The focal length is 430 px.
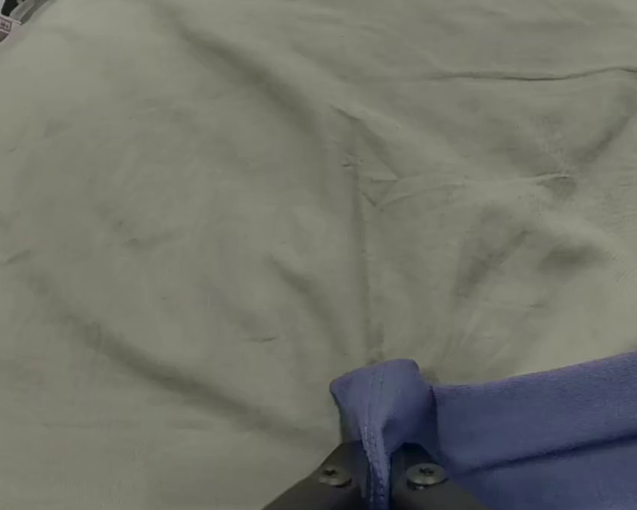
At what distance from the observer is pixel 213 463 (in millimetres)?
99

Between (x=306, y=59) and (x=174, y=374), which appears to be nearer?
(x=174, y=374)

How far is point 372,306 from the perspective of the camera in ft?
0.37

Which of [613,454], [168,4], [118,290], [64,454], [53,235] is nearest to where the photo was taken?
[613,454]

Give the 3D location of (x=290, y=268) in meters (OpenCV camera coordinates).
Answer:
(-0.008, 0.004, 0.124)

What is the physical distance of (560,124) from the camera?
13.0 cm

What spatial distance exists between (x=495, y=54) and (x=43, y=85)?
29.7 centimetres

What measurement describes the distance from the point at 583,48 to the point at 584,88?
0.03 meters

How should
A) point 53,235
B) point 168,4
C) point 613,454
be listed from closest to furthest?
1. point 613,454
2. point 53,235
3. point 168,4

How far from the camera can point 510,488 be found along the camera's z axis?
3.48 inches

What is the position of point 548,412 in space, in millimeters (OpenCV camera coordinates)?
(54, 38, 87)

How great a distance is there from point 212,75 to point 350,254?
12.8cm

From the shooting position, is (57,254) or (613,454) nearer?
(613,454)

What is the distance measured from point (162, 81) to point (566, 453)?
0.759 ft

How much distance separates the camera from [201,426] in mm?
105

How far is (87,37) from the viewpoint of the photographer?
0.940ft

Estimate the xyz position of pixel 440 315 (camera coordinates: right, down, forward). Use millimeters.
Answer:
(31, 16, 106)

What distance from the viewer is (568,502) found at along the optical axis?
3.18 inches

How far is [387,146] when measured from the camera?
0.462ft

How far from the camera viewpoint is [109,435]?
0.11 m

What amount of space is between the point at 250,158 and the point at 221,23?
0.13 m

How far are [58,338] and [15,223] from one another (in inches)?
3.25

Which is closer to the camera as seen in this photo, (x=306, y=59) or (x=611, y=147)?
(x=611, y=147)
